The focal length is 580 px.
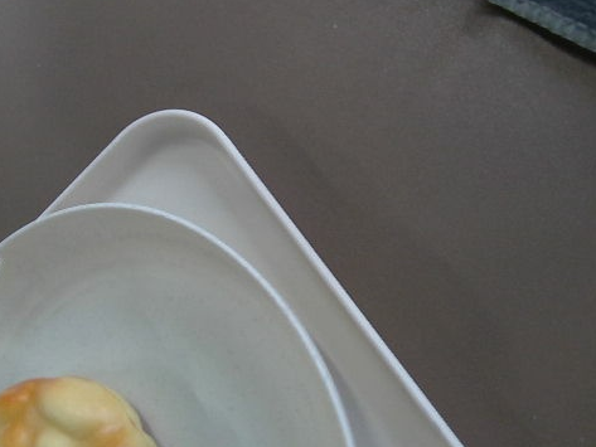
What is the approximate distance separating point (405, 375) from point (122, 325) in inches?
4.29

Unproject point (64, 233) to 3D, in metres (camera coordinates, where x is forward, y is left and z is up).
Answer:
(0.221, 0.090, -0.004)

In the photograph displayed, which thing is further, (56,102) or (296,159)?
(56,102)

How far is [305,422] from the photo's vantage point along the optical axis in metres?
0.187

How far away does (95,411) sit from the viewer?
0.659 feet

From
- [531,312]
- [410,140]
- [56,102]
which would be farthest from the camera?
[56,102]

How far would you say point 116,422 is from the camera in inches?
7.89

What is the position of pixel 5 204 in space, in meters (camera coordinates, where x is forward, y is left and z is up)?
(0.268, 0.137, 0.009)

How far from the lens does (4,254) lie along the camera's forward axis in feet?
0.752

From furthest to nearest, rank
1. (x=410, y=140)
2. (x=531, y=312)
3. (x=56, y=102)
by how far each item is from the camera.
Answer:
(x=56, y=102)
(x=410, y=140)
(x=531, y=312)

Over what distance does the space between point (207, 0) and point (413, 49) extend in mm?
91

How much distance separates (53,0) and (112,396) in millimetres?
186

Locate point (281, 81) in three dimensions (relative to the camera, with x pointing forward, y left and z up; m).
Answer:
(0.222, 0.006, 0.054)

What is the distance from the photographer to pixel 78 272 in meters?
0.229

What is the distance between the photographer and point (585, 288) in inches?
6.85

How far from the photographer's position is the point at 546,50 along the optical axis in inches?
7.38

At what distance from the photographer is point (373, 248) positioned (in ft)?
0.655

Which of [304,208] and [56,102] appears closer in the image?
[304,208]

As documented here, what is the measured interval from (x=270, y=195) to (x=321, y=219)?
21 mm

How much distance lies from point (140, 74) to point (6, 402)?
14.1cm

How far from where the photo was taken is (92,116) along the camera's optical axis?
0.255 meters

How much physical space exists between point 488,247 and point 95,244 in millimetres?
143

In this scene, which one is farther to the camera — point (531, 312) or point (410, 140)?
point (410, 140)
